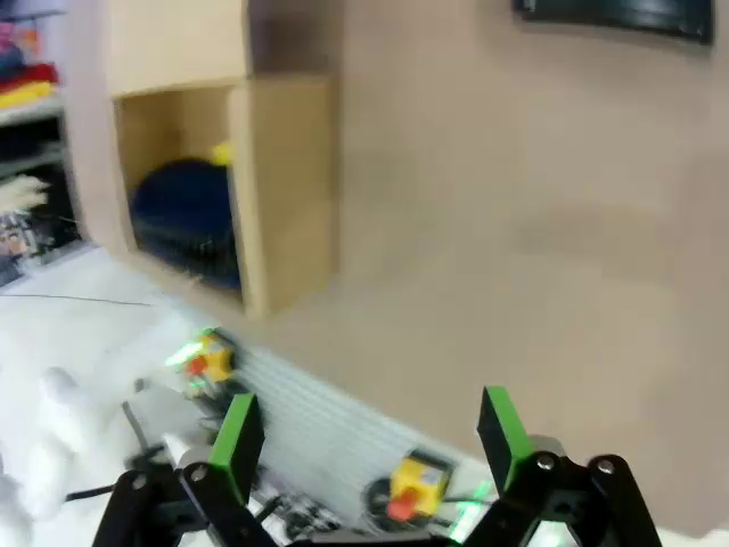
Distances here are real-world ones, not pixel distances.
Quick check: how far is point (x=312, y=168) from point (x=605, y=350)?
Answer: Roughly 0.261 m
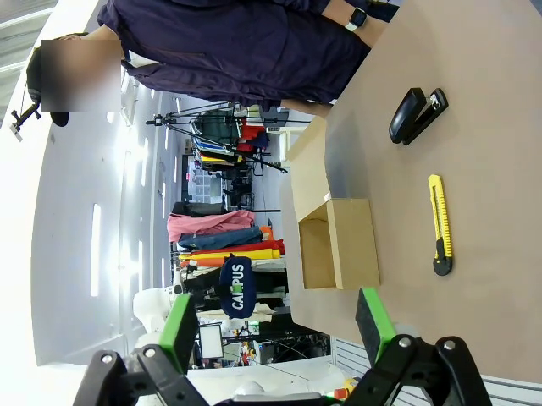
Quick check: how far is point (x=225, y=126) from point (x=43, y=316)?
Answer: Roughly 3.457 m
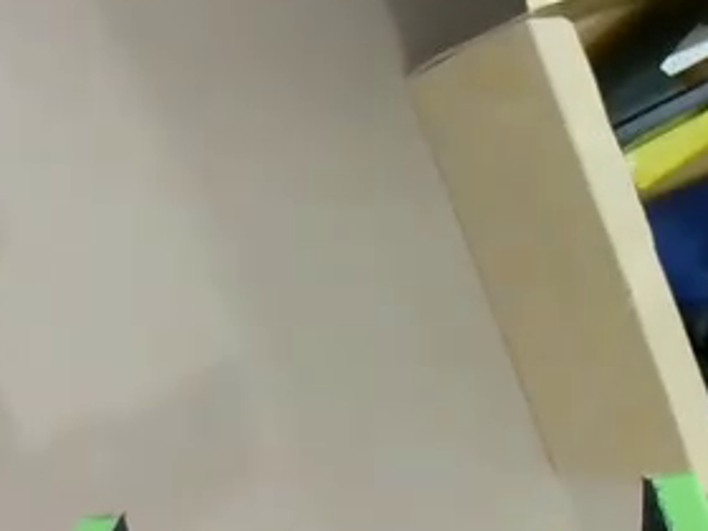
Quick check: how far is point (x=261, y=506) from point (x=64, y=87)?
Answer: Roughly 0.164 m
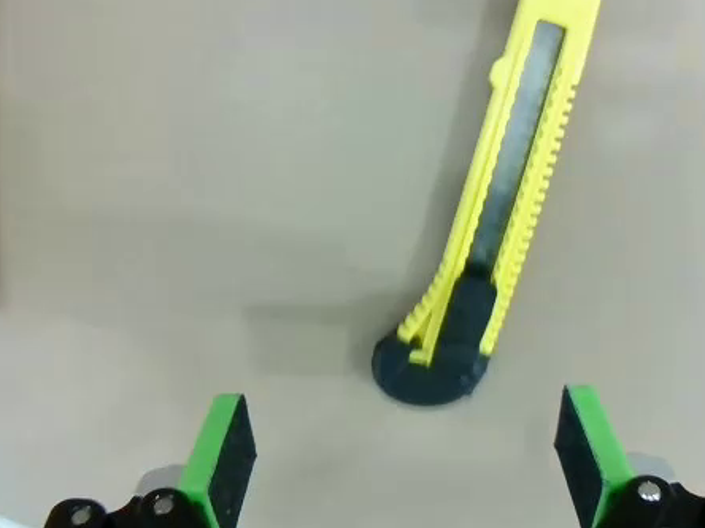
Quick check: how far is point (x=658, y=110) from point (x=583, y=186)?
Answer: Roughly 0.034 m
